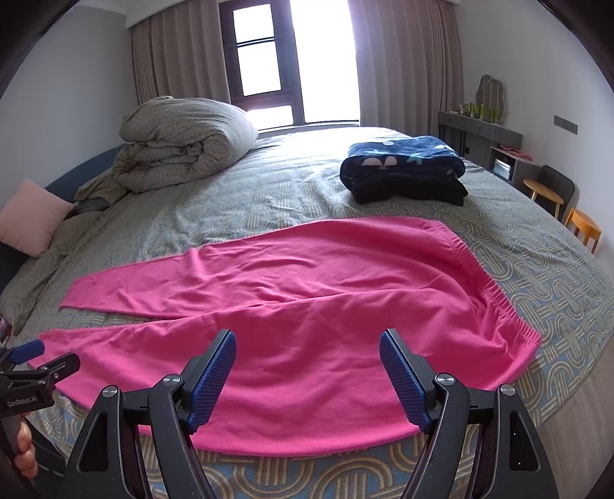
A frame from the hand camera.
camera to pixel x=124, y=182 distance pls
1. 83.7 cm 2. 58.9 cm

1

Tell me the distance from the viewpoint to pixel x=346, y=425.
1. 46.1 cm 2. 28.0 cm 3. 17.0 cm

3

Can you tell how far pixel x=119, y=246 is from the camera?
1. 50.4 cm 2. 26.4 cm

1

Which sits further from the lens, pixel x=314, y=69 or pixel x=295, y=203?
1. pixel x=295, y=203 2. pixel x=314, y=69

2

what's the real distance pixel x=124, y=182 to pixel x=464, y=131
1. 469.2 cm 2. 785.9 cm 3. 280.1 cm 4. 167.2 cm

3

Who's farther from the camera here, pixel x=158, y=348 or pixel x=464, y=131?
1. pixel x=464, y=131 2. pixel x=158, y=348

1

What is the direct line distance between pixel x=346, y=425 and pixel x=119, y=246?
1. 20.1 cm 2. 37.0 cm 3. 126.3 cm 4. 68.4 cm

4

